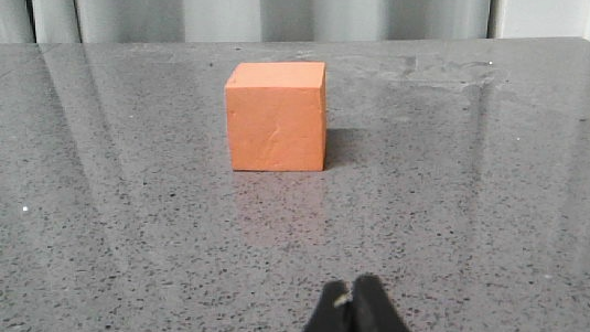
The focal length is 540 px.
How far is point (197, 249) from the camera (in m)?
0.282
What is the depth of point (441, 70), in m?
0.590
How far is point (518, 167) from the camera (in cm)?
37.2
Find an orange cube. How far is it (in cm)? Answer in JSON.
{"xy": [278, 115], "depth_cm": 34.8}
